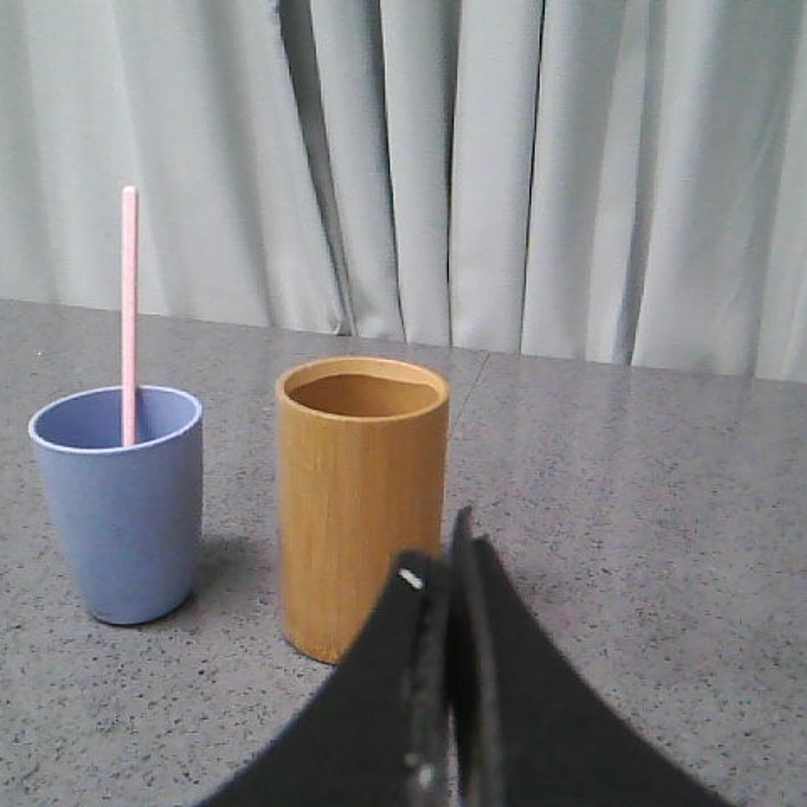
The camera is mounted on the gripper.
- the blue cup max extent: 12 cm.
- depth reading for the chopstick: 44 cm.
